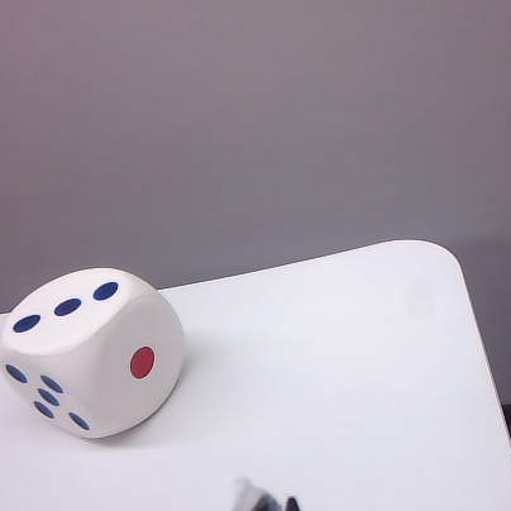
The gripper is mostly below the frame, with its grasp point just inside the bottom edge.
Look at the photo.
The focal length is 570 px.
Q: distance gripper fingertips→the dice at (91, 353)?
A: About 266 mm.
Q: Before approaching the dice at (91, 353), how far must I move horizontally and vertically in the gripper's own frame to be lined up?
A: Left: 132 mm; down: 125 mm.
